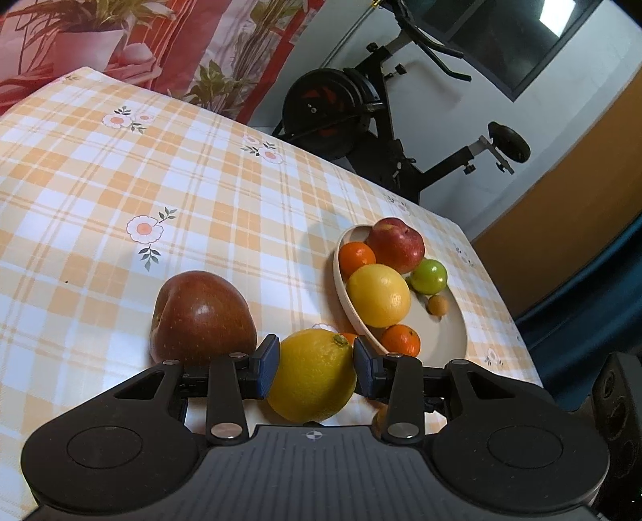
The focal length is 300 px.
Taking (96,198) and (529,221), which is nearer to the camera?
(96,198)

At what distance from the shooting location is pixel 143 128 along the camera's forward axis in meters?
0.277

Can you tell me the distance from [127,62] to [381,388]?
64.2 centimetres

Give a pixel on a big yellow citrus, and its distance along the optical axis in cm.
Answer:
(378,295), 24.4 cm

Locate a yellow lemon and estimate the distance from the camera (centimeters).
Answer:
(312, 375), 13.5 centimeters

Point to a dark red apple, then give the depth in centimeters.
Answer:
(203, 319), 13.4 centimeters

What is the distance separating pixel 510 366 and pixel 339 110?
1.221 meters

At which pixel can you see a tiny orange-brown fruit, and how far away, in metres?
(437, 305), 0.340 metres

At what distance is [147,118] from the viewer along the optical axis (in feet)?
0.956

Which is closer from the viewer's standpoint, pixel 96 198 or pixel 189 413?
pixel 189 413

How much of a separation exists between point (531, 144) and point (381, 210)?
120.1 cm

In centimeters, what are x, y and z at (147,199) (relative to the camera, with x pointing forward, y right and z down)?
(22.6, -14.5, -6.2)

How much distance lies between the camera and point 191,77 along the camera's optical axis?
1.907 ft

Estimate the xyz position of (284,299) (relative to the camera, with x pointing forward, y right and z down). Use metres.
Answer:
(0.248, -0.025, 0.024)

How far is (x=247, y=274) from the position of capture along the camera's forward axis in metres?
0.243

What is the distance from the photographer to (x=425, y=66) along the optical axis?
117.5cm

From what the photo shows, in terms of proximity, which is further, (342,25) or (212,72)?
(342,25)

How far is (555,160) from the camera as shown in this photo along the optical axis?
1001 mm

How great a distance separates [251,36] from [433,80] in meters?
1.013

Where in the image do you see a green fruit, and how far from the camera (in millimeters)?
[429,275], 339 millimeters

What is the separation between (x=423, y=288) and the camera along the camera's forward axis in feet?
1.135

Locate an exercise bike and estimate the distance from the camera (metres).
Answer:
(361, 104), 1.148 metres

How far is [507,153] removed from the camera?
3.075ft
